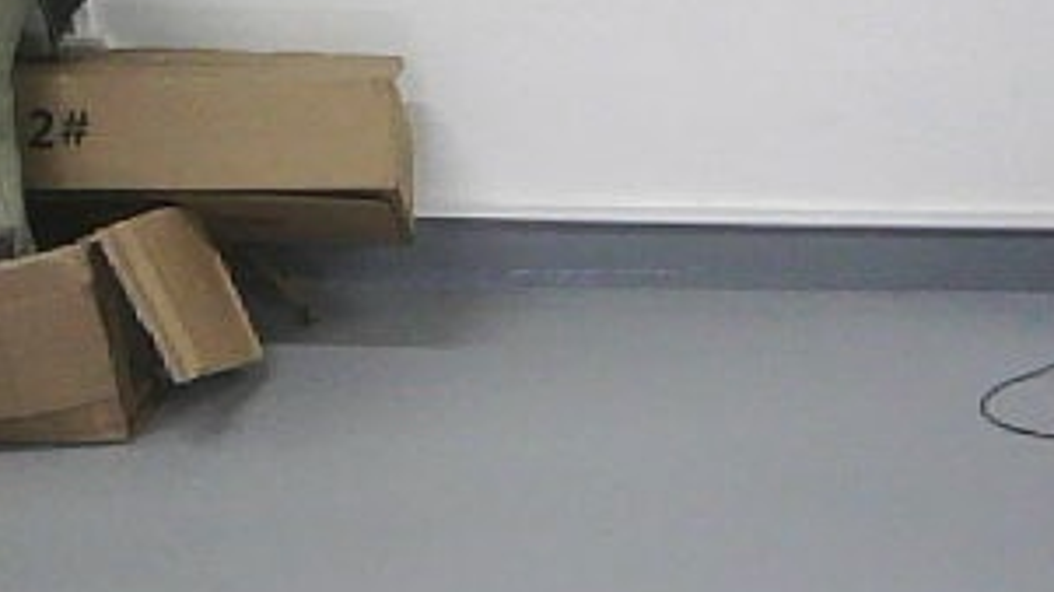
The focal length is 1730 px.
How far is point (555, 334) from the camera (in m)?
2.561
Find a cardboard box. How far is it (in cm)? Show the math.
Position in the image: (274, 145)
Endpoints: (213, 229), (217, 54)
Size in the image = sqrt((217 - 213)**2 + (229 - 54)**2) = 175 px
Real size ~ 24.3 cm
Depth = focal length * real size / size in the image = 1730 * 24.3 / 175 = 240.2 cm
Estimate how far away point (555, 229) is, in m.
2.673
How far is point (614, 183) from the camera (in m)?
2.642
